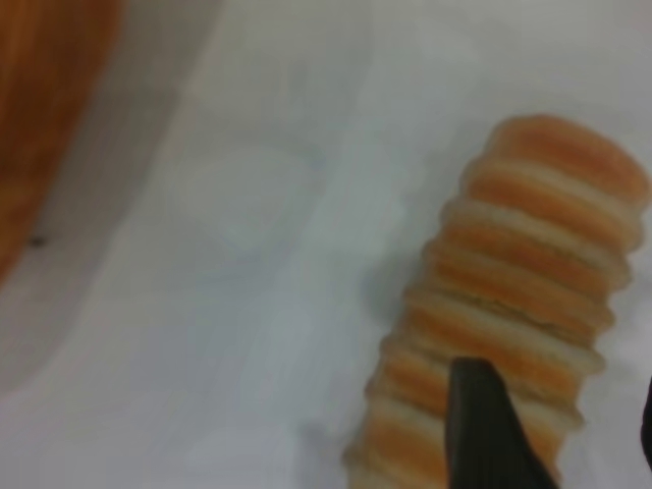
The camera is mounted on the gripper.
range the spot at (89, 388) to the bread at (531, 276) - 0.157 m.
the spot at (498, 321) or the spot at (382, 294) in front - The spot at (498, 321).
the bread at (531, 276) range from camera - 0.186 m.
range offset the spot at (226, 59) behind the spot at (447, 431) - 0.122 m.
